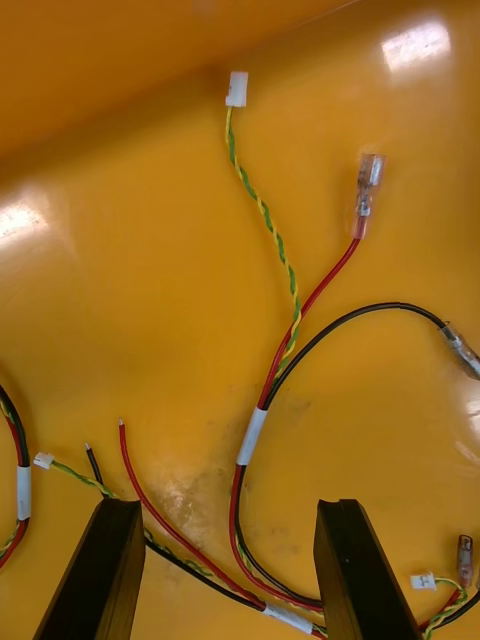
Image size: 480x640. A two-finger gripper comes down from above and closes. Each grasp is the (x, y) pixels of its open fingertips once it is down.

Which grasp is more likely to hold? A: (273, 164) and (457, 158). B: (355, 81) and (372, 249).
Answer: A

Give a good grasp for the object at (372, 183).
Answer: [[287, 184], [441, 196]]

